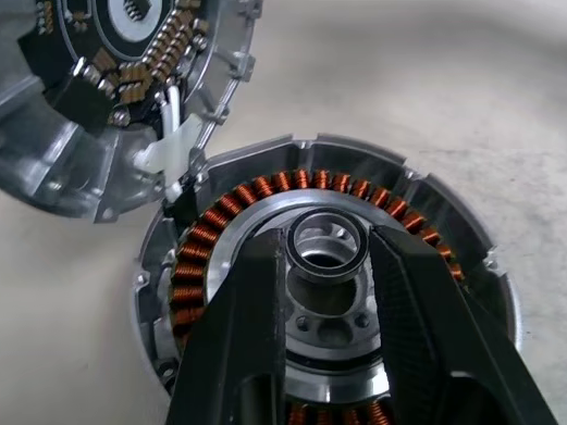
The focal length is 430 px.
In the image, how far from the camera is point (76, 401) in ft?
0.340

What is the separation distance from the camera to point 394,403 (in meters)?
0.077

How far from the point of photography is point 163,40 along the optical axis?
102 mm

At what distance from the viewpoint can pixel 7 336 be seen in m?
0.112

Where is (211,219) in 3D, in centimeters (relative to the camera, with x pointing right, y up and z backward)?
(-1.9, -0.2, -11.5)

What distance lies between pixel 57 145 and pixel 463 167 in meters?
0.136

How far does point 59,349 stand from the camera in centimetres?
11.0

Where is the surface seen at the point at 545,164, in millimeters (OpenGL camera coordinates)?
(101, 19, -165)

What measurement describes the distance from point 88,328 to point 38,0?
8.0cm

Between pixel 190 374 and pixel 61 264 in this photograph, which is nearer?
pixel 190 374

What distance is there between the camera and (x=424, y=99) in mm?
181

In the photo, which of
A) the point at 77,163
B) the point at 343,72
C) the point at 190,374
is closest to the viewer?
the point at 190,374

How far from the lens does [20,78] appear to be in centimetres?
7.1

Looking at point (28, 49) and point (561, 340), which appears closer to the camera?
point (28, 49)

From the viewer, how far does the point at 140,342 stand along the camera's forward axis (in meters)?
0.100

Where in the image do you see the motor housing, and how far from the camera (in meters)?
(443,223), 0.122 meters

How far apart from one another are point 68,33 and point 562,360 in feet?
0.474

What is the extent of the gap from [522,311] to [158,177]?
107 mm
